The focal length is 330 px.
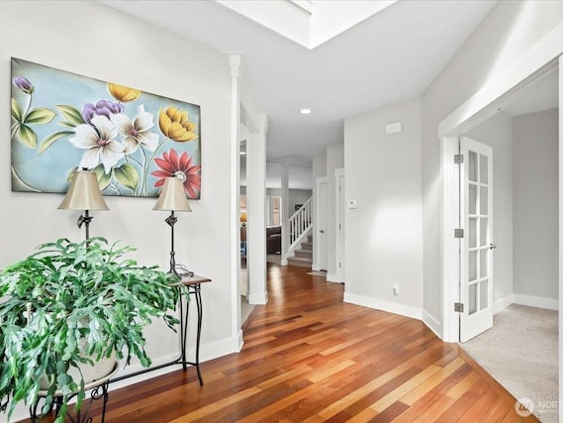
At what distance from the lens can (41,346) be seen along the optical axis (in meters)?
1.06

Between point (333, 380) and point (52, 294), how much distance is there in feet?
6.34

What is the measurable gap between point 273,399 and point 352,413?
1.70ft

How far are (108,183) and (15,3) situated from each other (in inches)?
44.8

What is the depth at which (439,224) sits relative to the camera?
3257 millimetres

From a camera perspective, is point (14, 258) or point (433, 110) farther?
point (433, 110)

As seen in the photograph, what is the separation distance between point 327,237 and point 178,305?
4.39 meters

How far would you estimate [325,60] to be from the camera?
117 inches

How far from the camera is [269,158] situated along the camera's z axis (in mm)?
8111

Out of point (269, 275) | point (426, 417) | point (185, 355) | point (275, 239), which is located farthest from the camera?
point (275, 239)

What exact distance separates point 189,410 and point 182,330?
0.66 metres

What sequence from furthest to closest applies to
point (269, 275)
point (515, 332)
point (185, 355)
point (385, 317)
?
point (269, 275) > point (385, 317) > point (515, 332) > point (185, 355)

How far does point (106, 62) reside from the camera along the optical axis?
2.32m

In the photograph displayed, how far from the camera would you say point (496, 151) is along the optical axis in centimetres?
416

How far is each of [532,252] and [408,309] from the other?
202cm

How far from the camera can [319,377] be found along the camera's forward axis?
2446mm

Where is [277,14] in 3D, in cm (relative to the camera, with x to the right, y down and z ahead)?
(-3, -153, 254)

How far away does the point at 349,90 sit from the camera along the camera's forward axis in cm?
370

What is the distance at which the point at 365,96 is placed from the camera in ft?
12.7

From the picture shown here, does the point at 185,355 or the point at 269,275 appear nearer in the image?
the point at 185,355

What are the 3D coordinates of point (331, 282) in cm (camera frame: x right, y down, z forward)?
(95, 134, 611)

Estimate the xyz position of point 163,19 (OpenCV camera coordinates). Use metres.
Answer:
(-0.86, -1.41, 2.44)
